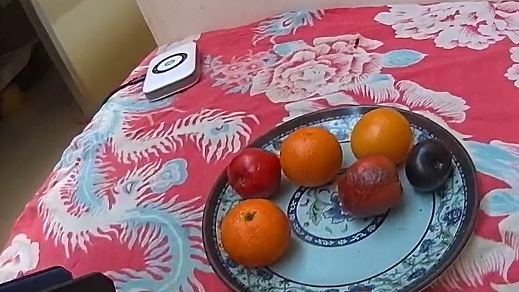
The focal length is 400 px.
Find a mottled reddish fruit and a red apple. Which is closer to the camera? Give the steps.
Mottled reddish fruit: pixel (368, 187), depth: about 18.8 cm
Red apple: pixel (252, 172), depth: about 21.8 cm
Compare the depths: 18.8 < 21.8
Answer: mottled reddish fruit
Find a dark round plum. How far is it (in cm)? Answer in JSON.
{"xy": [430, 164], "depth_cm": 19.2}
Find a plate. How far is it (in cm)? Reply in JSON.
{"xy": [397, 252], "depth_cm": 18.5}
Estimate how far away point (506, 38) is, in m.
0.30
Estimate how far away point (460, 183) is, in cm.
19.3
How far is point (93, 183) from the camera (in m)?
0.31
